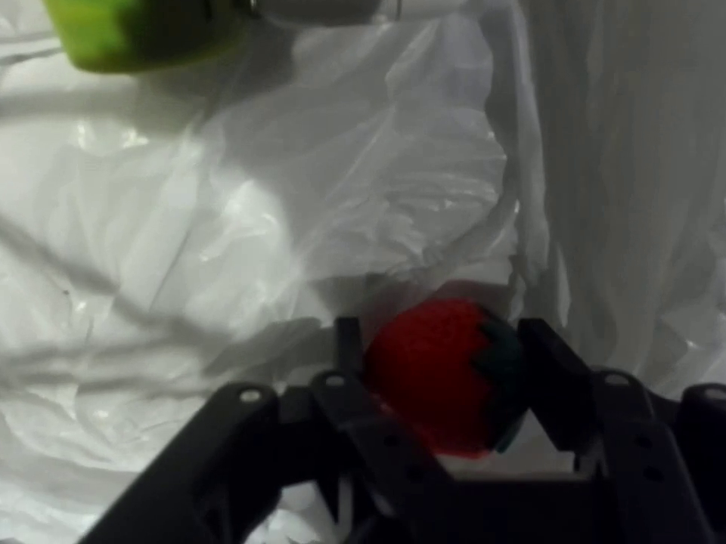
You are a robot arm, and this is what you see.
Camera distance of the strawberry located at x=432, y=378 in metres?

0.144 m

Could you check which is nearer to the camera, the spot at x=638, y=97 or the spot at x=278, y=361?

the spot at x=638, y=97

Which one is farther, camera-wise: the spot at x=85, y=91 or the spot at x=303, y=328?

the spot at x=303, y=328

Find the real distance, not the image one, between the spot at x=402, y=102 and the strawberry located at x=432, y=378. Use metres.

0.072 m

In this picture, how far from the camera is the spot at x=246, y=112 in metres?

0.140 m

From where this photo was taken, how far away is the spot at x=441, y=162 in metres?

0.151 m

Quick one: depth of the spot at x=402, y=102 in metres?

0.143 m

